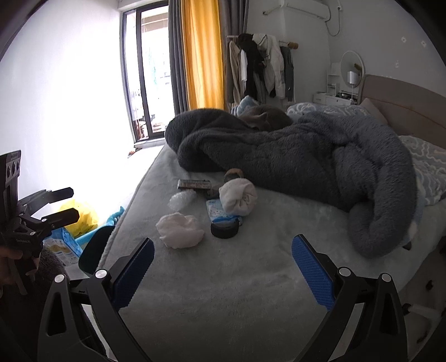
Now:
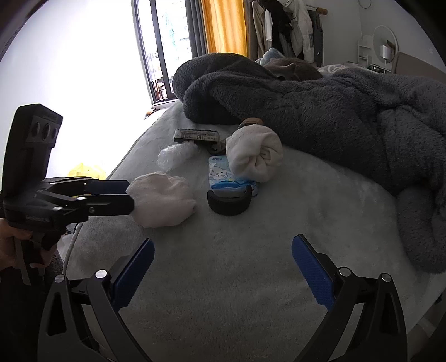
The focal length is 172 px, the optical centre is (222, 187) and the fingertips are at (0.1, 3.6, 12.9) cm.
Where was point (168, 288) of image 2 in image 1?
[196, 284]
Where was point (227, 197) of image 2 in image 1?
[224, 226]
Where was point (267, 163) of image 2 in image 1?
[247, 203]
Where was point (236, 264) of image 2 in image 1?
[235, 264]
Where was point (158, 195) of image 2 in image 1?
[182, 227]
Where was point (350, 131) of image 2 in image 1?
[307, 171]
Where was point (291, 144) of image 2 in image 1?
[264, 186]
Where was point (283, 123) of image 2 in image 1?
[256, 171]
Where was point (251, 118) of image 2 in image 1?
[233, 169]
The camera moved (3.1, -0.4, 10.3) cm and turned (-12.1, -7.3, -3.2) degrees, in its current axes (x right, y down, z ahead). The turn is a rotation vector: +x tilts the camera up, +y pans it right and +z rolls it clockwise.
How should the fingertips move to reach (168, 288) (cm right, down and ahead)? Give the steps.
Same point in image 1: (196, 284)
Lens distortion: noticeable, but triangulation still works here
Without the rotation = (196, 284) rotated by (12.1, 7.3, 3.2) degrees = (216, 239)
Parallax in y = 239 - 288 = -49 px
Pixels from centre = 239 - 187 = 52 px
Depth = (focal length × move down - pixels from centre × move ahead) / parallax = (172 × (-0.4) - 52 × 10.3) / (-49) = (-68.8 - 535.6) / (-49) = -604.4 / (-49) = 12.3 cm
Right of the camera ≈ -4.6 cm
Down from the camera ≈ 8.7 cm
From the fingertips = (right, down, depth) - fingertips = (-4.6, 8.7, 12.3) - (0.1, 3.6, 12.9) = (-4.7, 5.1, -0.6) cm
Would closing now pinch that exact spot? no
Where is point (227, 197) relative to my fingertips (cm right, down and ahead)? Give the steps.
Same point in image 1: (224, 226)
Lens distortion: too large to triangulate
Estimated depth ≈ 17.8 cm
Right of the camera = (x - centre x) × depth / focal length = (227 - 222) × 17.8 / 172 = 0.5 cm
Down from the camera = (y - centre y) × depth / focal length = (197 - 187) × 17.8 / 172 = 1.0 cm
From the fingertips = (right, down, depth) - fingertips = (0.5, 1.0, 17.8) - (0.1, 3.6, 12.9) = (0.4, -2.6, 4.9) cm
Would closing now pinch that exact spot? no
